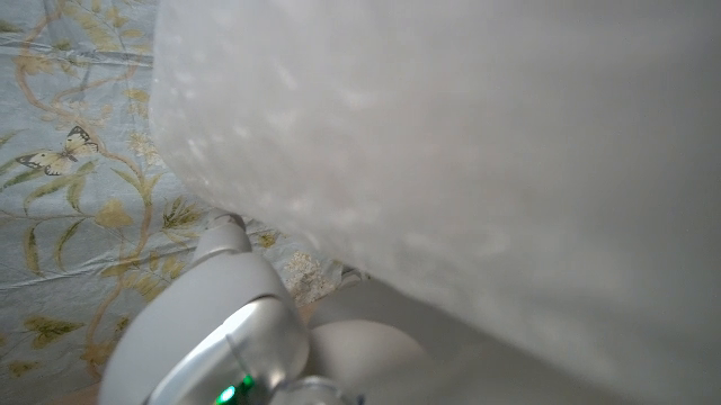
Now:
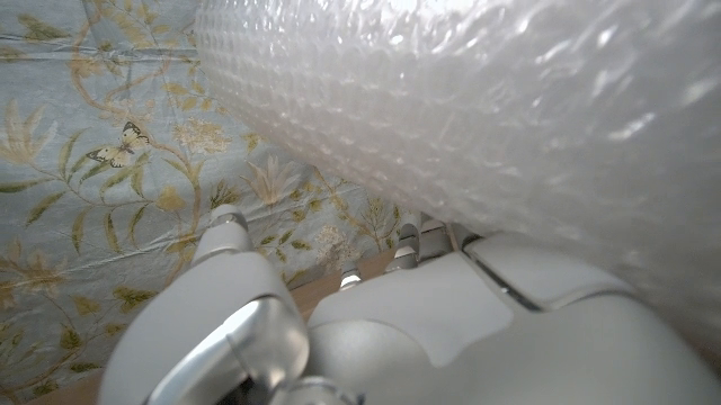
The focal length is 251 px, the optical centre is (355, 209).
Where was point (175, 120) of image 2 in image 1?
[133, 129]
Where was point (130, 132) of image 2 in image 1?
[76, 137]
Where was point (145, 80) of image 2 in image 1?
[105, 83]
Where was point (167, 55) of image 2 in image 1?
[134, 60]
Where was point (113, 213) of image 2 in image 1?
[37, 227]
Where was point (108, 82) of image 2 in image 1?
[59, 82]
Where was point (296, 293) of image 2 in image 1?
hidden
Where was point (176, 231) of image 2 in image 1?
[116, 251]
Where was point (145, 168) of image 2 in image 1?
[88, 178]
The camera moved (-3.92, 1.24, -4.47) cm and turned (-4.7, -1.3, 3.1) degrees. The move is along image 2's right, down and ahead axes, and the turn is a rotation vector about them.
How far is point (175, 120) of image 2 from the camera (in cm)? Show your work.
Match in image 1: (133, 129)
Lens distortion: small, but non-square pixels can throw off triangulation
Depth by eye ≈ 47.4 cm
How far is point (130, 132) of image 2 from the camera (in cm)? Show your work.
Match in image 1: (76, 137)
Lens distortion: small
With the camera's turn undone = (76, 137) rotated by (4.7, 1.3, -3.1) degrees = (78, 132)
Shift in x = 78 - 130 = -52 px
Pixels from centre = 78 - 355 = -277 px
Depth = (focal length × move right - pixels from centre × move ahead) / shift = (251 × (-3.92) - (-277) × (-4.47)) / (-52) = (-983.92 - 1238.19) / (-52) = -2222.11 / (-52) = 42.7 cm
